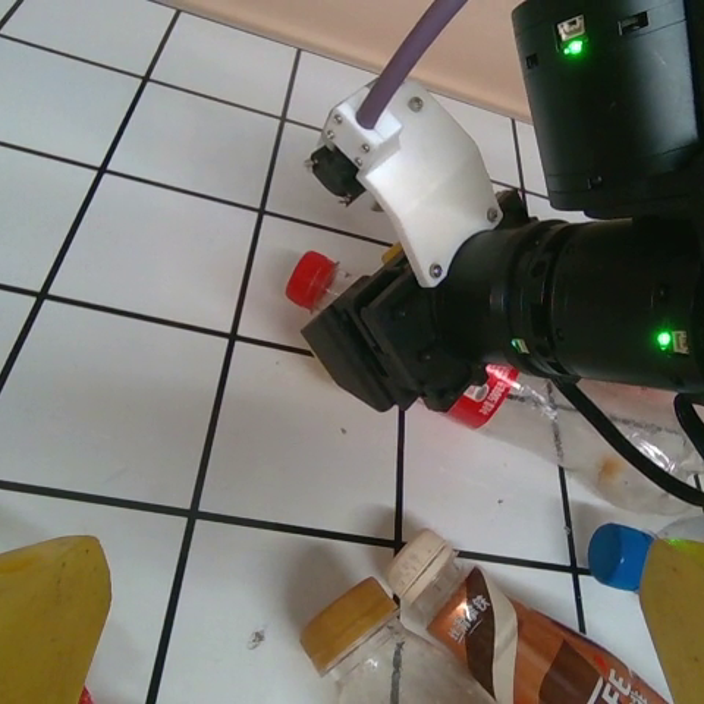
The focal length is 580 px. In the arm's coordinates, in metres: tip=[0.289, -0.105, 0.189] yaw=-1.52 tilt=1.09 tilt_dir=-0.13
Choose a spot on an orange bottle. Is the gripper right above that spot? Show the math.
Orange bottle: pixel (527, 659)
Going straight down, the gripper lands at: (231, 676)
Offset right in the picture ≈ 0.110 m
Offset up in the picture ≈ 0.005 m
Picture right, in the arm's axes = (cos(yaw), sin(yaw)) = (cos(-1.52), sin(-1.52)) = (0.051, -0.999)
Picture up, in the arm's axes = (-sin(yaw), cos(yaw)) = (0.999, 0.051)
Move = offset right × picture right + offset up × picture up = 0.110 × (0.051, -0.999) + 0.005 × (0.999, 0.051) = (0.011, -0.110) m
Goal = tip + move = (0.289, -0.105) + (0.011, -0.110) = (0.300, -0.215) m
Distance to move = √(0.011² + (-0.110)²) = 0.111 m
Lined up (within 0.02 m)? 0.111 ≥ 0.02, so no
